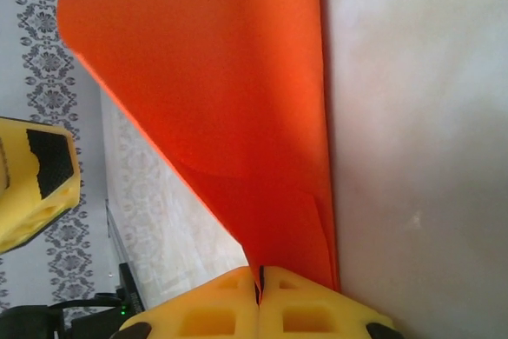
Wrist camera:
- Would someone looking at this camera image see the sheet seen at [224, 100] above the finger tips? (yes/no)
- yes
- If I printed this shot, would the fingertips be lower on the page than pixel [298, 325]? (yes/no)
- no
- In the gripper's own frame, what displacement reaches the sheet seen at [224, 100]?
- left by 0.9 cm; up by 4.9 cm; forward by 0.9 cm
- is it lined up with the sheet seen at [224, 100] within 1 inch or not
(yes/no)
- no
